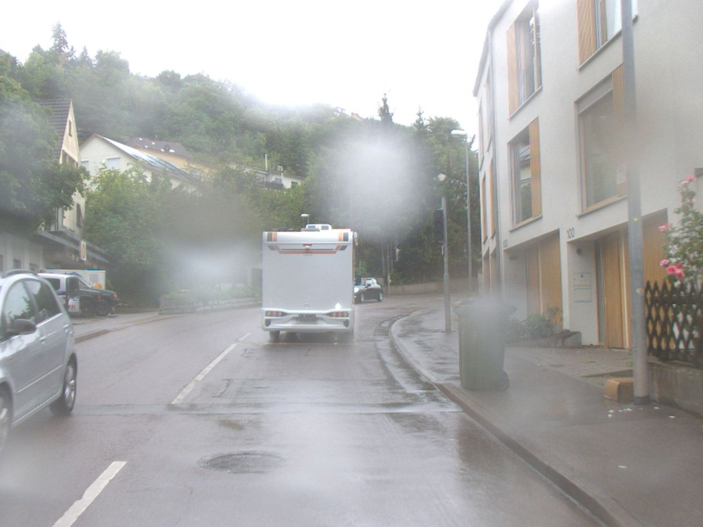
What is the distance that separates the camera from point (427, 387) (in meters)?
11.5

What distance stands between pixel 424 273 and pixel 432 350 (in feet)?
160

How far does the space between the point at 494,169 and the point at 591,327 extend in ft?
33.3

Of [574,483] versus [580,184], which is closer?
[574,483]

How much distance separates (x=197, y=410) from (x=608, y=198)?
1038 centimetres

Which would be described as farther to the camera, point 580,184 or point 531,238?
point 531,238

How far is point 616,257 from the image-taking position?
57.0 feet

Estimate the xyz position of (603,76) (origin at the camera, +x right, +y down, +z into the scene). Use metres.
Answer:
(4.93, -3.49, 16.76)

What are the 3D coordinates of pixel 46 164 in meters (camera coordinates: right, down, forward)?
(-6.40, -1.99, 17.29)

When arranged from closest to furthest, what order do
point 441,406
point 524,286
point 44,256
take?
point 441,406 < point 524,286 < point 44,256

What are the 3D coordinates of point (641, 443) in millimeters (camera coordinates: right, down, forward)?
(2472, 1464, 7261)

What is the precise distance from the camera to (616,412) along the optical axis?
862cm

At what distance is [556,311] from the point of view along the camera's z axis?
18390 millimetres

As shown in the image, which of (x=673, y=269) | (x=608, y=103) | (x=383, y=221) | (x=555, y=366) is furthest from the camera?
(x=383, y=221)

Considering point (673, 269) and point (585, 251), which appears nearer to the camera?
point (673, 269)

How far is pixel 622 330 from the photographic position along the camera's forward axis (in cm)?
1724

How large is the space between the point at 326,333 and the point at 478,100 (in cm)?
1811

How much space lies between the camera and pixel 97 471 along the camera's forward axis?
6639 millimetres

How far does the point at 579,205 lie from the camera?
18091mm

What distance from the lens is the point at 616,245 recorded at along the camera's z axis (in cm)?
1738

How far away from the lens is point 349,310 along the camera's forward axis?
19.8m

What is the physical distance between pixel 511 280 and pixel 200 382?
13.8 meters

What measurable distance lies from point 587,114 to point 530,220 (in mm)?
3905
